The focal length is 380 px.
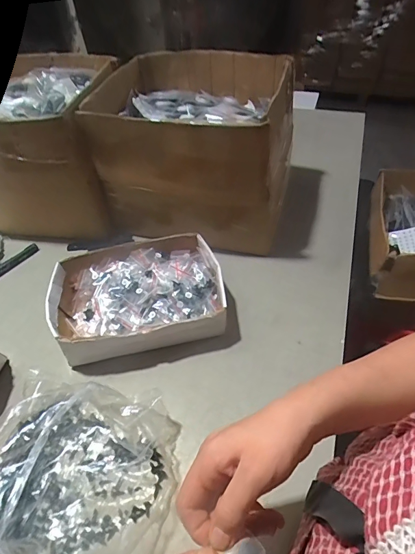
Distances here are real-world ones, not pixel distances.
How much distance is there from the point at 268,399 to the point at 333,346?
131mm

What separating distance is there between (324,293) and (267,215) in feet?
0.526

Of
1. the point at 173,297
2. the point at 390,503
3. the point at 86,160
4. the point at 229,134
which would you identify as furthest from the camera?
the point at 86,160

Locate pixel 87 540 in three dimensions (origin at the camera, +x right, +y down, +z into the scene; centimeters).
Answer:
(-12.8, 28.2, 40.8)

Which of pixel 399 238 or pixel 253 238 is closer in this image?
pixel 253 238

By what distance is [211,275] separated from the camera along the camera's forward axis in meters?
0.606

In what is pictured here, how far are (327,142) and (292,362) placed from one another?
0.950 m

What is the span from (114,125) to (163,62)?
301mm

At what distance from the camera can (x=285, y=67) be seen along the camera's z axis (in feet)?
2.548

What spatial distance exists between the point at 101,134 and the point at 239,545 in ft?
1.869

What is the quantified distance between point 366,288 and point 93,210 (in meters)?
0.606

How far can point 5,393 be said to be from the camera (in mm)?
536

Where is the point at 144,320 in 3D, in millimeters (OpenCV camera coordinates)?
(-92, 64, 560)

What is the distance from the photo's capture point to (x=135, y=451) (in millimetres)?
462

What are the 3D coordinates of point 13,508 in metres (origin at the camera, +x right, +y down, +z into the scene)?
(-0.182, 0.216, 0.356)

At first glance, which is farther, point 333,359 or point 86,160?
point 86,160

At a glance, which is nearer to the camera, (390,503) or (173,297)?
(390,503)

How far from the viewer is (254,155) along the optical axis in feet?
1.802

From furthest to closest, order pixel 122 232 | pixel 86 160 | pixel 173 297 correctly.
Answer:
pixel 122 232 > pixel 86 160 > pixel 173 297

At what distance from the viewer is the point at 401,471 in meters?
0.220

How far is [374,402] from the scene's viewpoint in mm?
332

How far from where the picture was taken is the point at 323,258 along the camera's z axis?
679mm

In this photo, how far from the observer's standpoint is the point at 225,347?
0.574m
